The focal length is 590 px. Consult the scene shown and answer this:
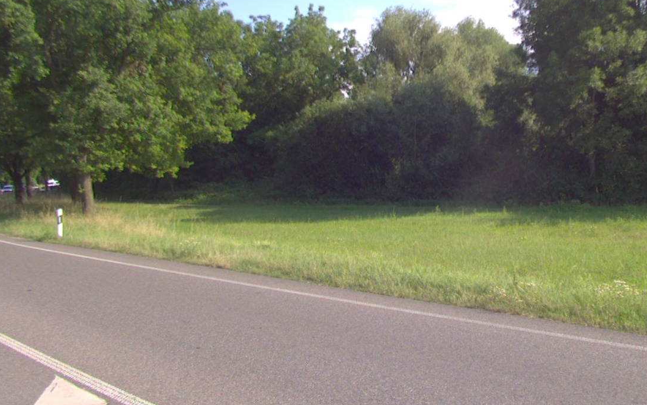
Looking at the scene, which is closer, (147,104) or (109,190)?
(147,104)

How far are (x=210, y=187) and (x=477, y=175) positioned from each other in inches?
1069

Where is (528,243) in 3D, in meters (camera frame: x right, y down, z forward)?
(6.48, 1.27, 18.05)

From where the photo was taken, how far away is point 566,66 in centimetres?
3055

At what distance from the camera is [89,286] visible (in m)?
10.1

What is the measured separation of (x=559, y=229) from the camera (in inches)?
879

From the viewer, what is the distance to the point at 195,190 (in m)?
62.1

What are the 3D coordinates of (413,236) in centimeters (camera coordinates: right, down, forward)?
(343, 122, 2197)

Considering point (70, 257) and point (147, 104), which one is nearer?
point (70, 257)

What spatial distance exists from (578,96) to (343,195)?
769 inches

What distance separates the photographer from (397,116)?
40.1m

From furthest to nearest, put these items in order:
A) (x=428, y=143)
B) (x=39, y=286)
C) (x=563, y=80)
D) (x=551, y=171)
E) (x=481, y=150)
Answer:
(x=428, y=143)
(x=481, y=150)
(x=551, y=171)
(x=563, y=80)
(x=39, y=286)

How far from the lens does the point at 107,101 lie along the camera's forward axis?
87.2ft

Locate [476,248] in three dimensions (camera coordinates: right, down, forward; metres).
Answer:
(4.38, 1.28, 16.54)

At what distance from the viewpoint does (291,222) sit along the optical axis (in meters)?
33.5

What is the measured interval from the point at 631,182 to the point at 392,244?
940 inches

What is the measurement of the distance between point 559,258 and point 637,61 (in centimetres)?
2494

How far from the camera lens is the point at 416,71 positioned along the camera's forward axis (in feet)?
172

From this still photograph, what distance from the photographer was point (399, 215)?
33331mm

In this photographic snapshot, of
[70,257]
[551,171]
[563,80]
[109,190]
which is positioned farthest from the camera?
[109,190]

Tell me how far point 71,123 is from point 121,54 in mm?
7336

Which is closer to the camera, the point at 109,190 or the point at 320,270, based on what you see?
the point at 320,270

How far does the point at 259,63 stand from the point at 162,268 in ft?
152
